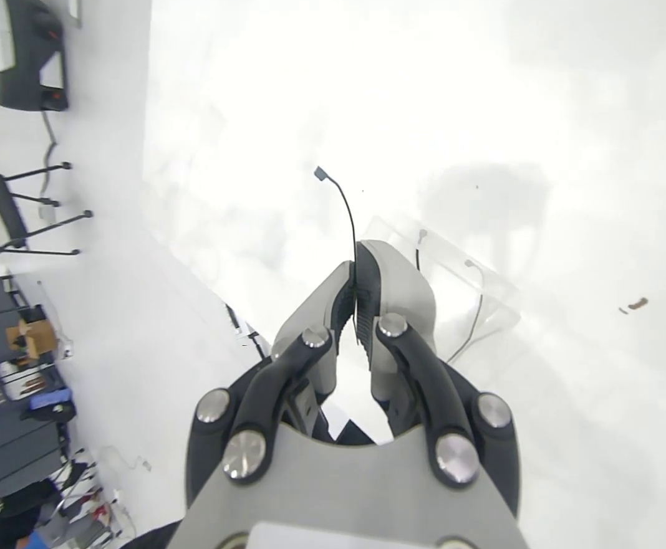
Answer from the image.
Straight-line distance, pixel [663, 62] to pixel [254, 135]?
A. 166 millimeters
B. 261 millimeters

B. 261 millimeters

Straight-line distance, pixel [570, 168] to pixel [464, 24]?
A. 98 millimeters
B. 159 millimeters
C. 60 millimeters
D. 258 millimeters

A. 98 millimeters

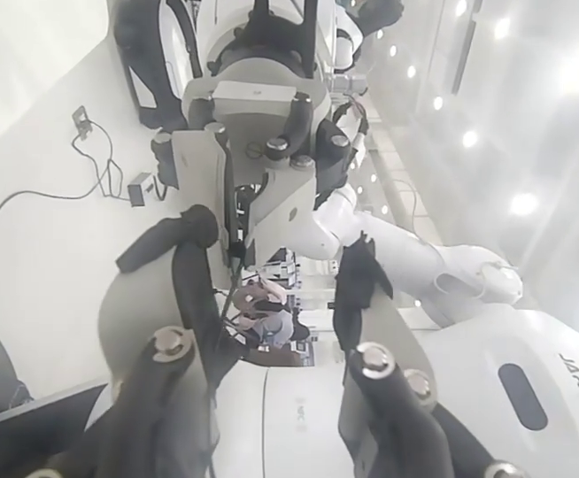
Straight-line distance, pixel [562, 143] to pixel [545, 13]?
A. 846 millimeters
B. 1396 millimeters

B. 1396 millimeters

Straight-line distance, pixel [129, 158] to pixel [359, 388]?
A. 5362 millimeters
B. 2452 millimeters

B. 2452 millimeters

